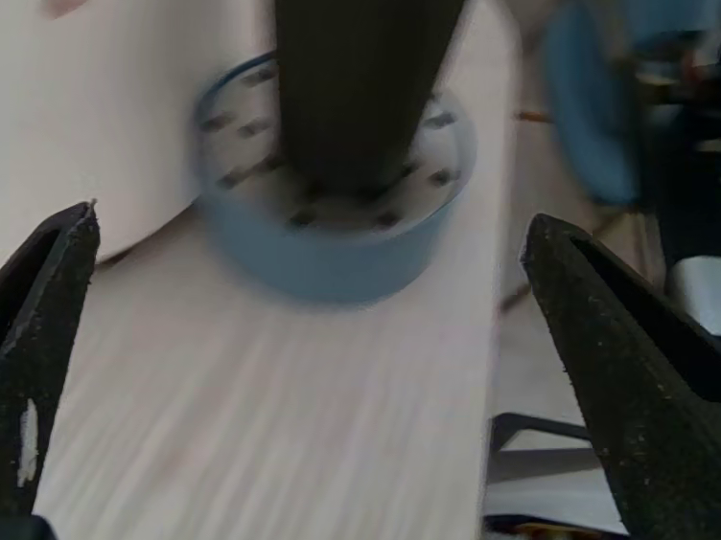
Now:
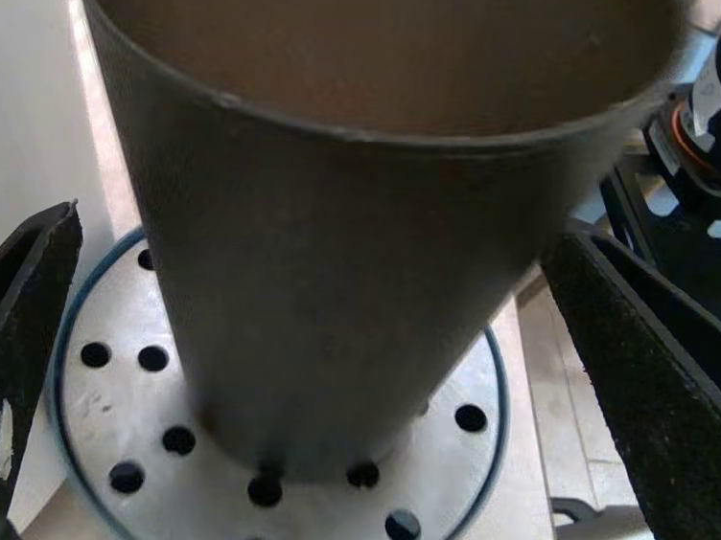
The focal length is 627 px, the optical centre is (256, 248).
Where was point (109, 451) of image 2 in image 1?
[220, 171]
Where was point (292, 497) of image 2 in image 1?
[324, 202]
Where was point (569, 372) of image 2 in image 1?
hidden
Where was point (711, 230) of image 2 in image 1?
[705, 146]
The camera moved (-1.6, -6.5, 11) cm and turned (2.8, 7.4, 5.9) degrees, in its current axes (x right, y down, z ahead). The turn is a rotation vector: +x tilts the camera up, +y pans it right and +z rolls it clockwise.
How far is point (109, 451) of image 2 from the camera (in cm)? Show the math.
Match in image 1: (220, 171)
Lens distortion: small
Without the rotation = (220, 171) rotated by (-2.8, -7.4, -5.9) degrees = (132, 209)
Parallax in y = 209 - 451 = -242 px
Pixels from centre = 209 - 248 = -39 px
Depth = (focal length * move down - pixels from centre * move ahead) / parallax = (627 * (-6.5) - (-39) * 11) / (-242) = (-4075.5 - (-429)) / (-242) = -3646.5 / (-242) = 15.1 cm
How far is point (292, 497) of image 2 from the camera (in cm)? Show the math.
Match in image 1: (324, 202)
Lens distortion: small
Without the rotation = (324, 202) rotated by (-2.8, -7.4, -5.9) degrees = (239, 230)
Parallax in y = 230 - 497 = -267 px
Pixels from centre = 230 - 248 = -18 px
Depth = (focal length * move down - pixels from centre * move ahead) / parallax = (627 * (-6.5) - (-18) * 11) / (-267) = (-4075.5 - (-198)) / (-267) = -3877.5 / (-267) = 14.5 cm
